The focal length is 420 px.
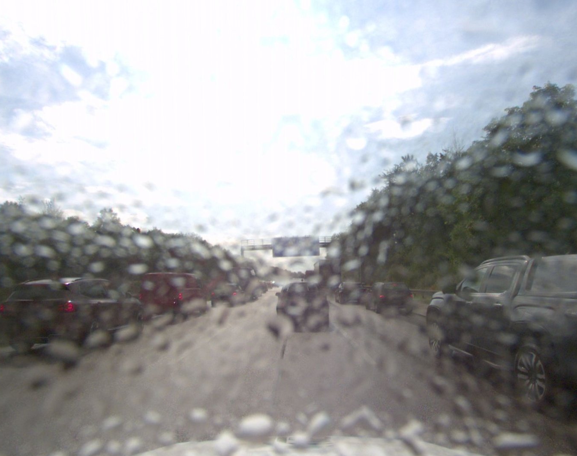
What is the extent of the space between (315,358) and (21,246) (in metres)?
82.9

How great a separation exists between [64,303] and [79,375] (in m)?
2.72

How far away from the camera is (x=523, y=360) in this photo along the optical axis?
488 cm

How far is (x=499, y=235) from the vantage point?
1231 inches

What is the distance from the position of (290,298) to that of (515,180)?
22855 millimetres

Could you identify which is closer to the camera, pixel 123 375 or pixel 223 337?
pixel 123 375

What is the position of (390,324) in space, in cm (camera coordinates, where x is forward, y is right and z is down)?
(1375, 347, 322)

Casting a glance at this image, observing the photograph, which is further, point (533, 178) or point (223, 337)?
point (533, 178)

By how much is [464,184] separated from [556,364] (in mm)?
27213

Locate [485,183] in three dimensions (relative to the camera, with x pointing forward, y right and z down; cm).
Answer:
(3098, 1451, -310)

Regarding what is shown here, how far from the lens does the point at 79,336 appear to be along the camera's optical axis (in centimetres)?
885

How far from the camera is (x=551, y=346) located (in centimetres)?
430

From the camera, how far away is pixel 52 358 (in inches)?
328

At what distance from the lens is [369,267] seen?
77.2 metres

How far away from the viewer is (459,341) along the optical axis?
6.89 meters

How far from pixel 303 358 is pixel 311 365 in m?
0.59

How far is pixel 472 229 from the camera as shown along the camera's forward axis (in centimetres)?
2802

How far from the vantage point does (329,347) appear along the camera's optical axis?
9.06m

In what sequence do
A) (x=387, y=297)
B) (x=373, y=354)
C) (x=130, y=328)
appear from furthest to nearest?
(x=387, y=297), (x=130, y=328), (x=373, y=354)

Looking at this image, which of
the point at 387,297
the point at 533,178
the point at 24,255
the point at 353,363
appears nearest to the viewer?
the point at 353,363

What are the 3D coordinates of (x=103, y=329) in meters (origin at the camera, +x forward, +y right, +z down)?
(9.78, -4.43, 2.40)

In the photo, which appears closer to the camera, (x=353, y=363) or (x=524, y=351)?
(x=524, y=351)

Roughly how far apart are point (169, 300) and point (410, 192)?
37432mm
